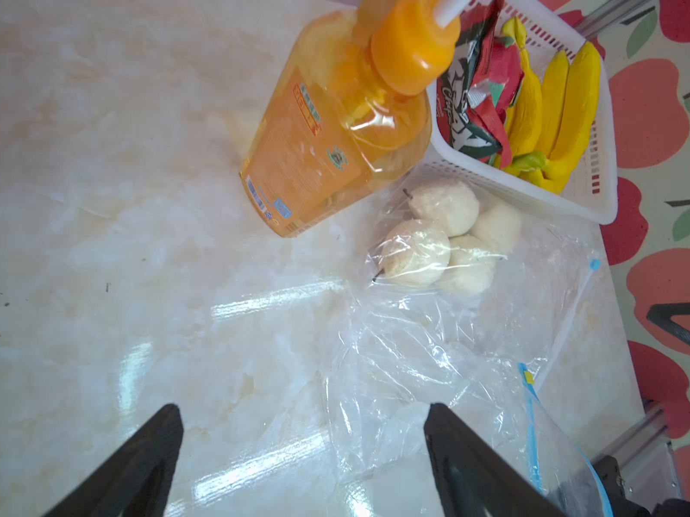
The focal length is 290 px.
**Does the robot need to move its hand up or down, as its camera sees things, to point at the orange soap bottle?**
Up.

**How far in front of the tool tip does the orange soap bottle sit along the gripper's axis, ignoring sideways offset? I need it in metres.**
0.103 m.

**From the wrist camera, does the orange soap bottle show up left or right of the gripper?**
Right.

